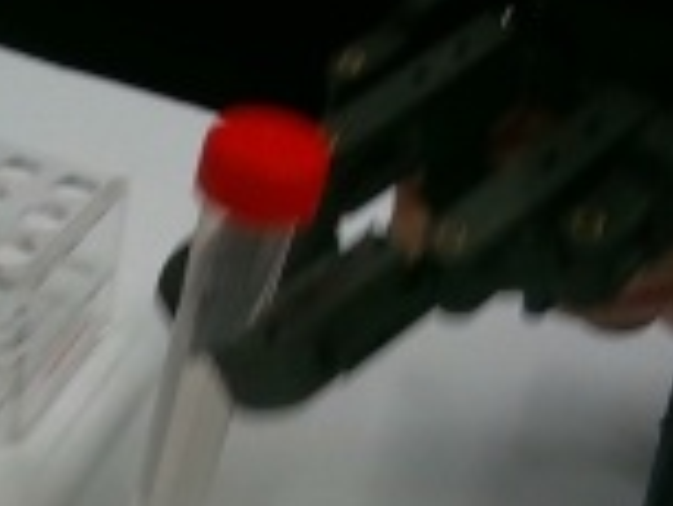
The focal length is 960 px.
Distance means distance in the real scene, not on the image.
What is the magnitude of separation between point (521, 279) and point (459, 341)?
264mm

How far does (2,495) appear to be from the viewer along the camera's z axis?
30.7 centimetres

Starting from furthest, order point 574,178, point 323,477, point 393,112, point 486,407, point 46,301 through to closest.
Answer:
point 486,407
point 323,477
point 46,301
point 393,112
point 574,178

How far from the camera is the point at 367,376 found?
411 mm

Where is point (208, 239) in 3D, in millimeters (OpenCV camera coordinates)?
(-22, -2, 167)

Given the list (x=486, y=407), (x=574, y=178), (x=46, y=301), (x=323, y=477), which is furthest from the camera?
(x=486, y=407)

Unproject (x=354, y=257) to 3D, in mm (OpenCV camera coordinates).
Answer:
(2, 1, 183)

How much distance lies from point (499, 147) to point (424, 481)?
172 millimetres

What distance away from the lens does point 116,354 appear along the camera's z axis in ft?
1.257

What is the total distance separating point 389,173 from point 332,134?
16 mm

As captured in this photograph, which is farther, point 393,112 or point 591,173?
point 393,112

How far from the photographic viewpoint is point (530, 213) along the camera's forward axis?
0.185m

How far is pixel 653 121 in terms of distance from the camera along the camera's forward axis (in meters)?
0.194

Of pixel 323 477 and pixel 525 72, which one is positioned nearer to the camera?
pixel 525 72

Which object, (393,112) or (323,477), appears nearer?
(393,112)

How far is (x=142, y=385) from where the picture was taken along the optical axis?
372 millimetres

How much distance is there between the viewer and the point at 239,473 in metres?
0.346

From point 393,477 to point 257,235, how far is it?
0.222m

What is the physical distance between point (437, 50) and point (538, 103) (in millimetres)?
26

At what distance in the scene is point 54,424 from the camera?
34.1 cm

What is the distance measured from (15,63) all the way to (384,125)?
0.431m

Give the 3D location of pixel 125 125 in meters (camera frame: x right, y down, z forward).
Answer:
(-0.120, -0.074, 0.546)

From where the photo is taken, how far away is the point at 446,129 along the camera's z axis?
0.224 metres
